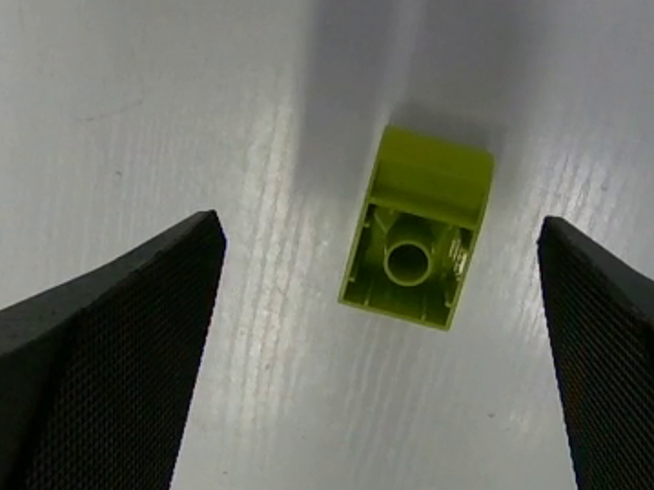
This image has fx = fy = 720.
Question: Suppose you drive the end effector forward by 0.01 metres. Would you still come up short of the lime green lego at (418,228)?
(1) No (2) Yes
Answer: 2

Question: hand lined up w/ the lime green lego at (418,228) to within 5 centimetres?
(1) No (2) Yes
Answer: 2

